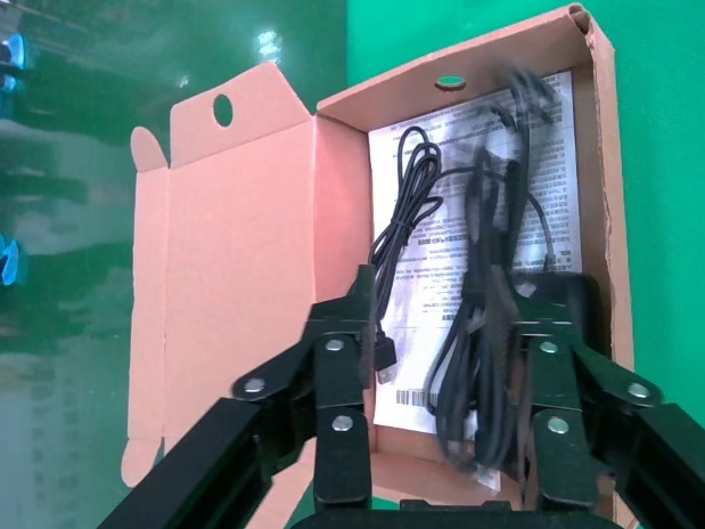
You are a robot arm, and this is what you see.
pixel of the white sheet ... (552,164)
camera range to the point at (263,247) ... 0.340m.
